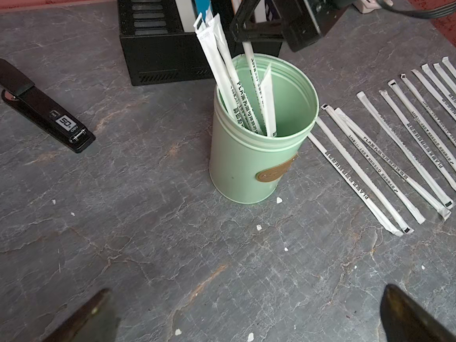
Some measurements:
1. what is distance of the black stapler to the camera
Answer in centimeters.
34.1
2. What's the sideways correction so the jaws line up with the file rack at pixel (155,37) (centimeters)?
left by 13.1
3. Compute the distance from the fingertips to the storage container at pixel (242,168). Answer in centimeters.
19.6
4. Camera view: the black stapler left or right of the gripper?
left
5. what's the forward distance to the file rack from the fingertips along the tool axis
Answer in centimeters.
33.9
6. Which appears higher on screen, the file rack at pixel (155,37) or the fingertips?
the file rack at pixel (155,37)
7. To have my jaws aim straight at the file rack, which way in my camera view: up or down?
up
